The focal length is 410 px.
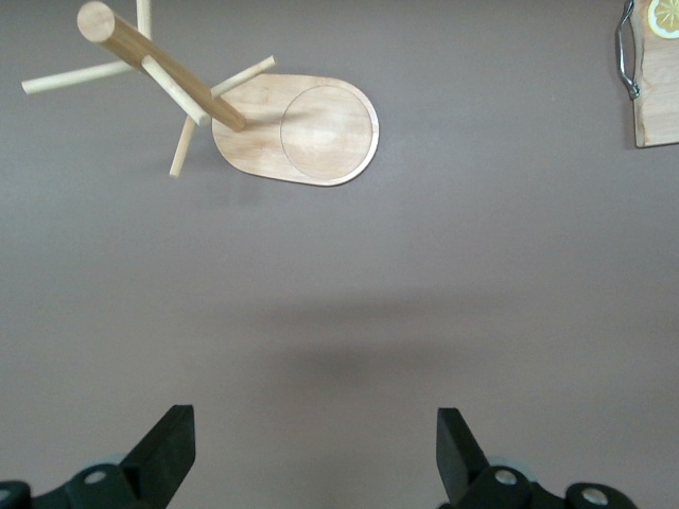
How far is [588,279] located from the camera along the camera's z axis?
1.757 ft

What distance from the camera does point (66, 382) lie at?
59.5cm

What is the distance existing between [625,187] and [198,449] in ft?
2.24

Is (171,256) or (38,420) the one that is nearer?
(171,256)

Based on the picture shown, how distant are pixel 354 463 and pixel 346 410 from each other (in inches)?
3.17

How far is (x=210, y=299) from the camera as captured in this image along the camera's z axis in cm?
56.9

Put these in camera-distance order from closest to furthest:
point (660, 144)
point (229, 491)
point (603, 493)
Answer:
point (603, 493) < point (660, 144) < point (229, 491)

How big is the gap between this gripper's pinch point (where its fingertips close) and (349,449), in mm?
466

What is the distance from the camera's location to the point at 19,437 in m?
0.61

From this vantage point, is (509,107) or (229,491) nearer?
(509,107)

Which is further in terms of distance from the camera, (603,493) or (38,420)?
(38,420)

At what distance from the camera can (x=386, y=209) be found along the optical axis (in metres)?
0.54

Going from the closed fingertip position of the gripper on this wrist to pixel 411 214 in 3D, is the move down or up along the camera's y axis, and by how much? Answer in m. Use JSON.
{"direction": "up", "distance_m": 0.121}

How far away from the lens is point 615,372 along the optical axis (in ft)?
1.80

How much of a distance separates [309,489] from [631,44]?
72.2 cm

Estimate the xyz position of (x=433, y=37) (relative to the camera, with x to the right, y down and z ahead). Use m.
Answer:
(0.113, -0.279, 0.513)

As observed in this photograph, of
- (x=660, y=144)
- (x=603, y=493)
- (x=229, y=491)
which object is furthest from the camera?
(x=229, y=491)

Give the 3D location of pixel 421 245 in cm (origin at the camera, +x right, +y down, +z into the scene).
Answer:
(10.4, -1.8, 54.3)

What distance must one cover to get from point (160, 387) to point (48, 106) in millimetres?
418

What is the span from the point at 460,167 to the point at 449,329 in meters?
0.21

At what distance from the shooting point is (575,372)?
551 millimetres

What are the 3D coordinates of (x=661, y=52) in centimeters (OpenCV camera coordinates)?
(37.8, -24.6, 48.6)

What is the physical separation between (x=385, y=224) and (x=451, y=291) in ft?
0.41

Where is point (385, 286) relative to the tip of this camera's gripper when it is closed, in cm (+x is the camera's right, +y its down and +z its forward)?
(6.7, -2.5, 38.8)

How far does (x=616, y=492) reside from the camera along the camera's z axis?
0.315ft

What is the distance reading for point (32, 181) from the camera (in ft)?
1.86

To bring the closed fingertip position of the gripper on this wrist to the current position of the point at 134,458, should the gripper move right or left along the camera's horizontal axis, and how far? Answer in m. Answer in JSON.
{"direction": "left", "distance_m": 0.049}
